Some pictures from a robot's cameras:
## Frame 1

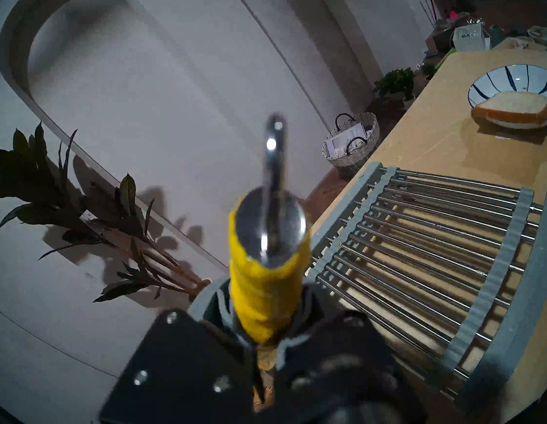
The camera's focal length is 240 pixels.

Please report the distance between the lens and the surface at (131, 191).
around 1.20 m

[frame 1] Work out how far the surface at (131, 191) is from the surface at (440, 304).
around 1.35 m

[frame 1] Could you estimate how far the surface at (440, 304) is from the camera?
around 0.25 m

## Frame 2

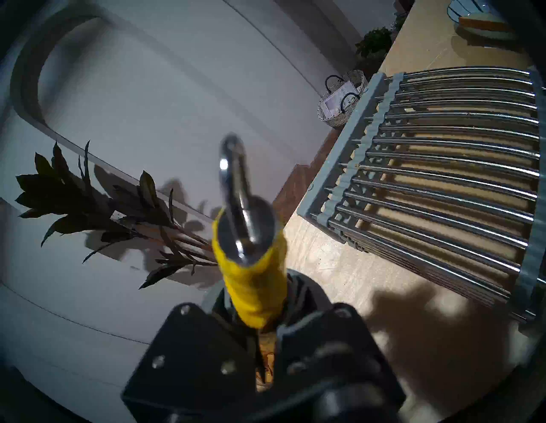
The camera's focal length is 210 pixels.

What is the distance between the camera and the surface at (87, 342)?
around 1.25 m

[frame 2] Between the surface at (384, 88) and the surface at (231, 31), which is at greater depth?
the surface at (231, 31)

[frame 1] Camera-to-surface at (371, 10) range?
around 1.67 m

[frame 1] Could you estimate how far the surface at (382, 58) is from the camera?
around 1.85 m

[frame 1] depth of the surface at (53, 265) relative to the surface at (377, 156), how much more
around 0.78 m

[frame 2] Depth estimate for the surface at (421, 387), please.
around 0.14 m

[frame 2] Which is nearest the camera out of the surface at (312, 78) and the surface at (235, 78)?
the surface at (235, 78)

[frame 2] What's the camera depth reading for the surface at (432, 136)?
around 0.23 m

